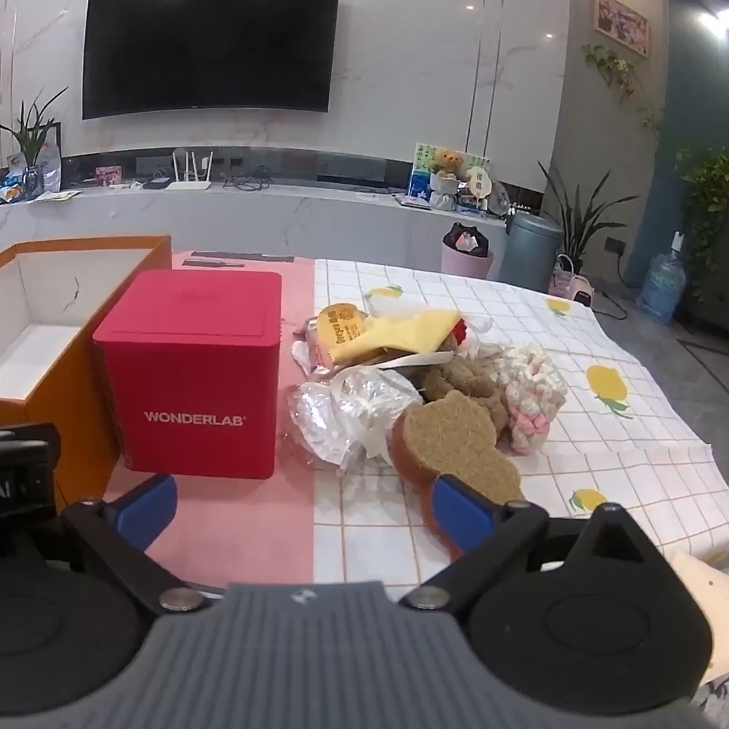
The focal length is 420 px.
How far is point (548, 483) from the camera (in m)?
0.315
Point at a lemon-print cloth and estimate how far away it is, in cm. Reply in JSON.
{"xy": [619, 444], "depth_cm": 36.0}
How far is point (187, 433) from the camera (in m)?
0.280
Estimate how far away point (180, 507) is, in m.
0.280
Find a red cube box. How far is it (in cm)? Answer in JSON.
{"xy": [189, 342], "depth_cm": 24.0}
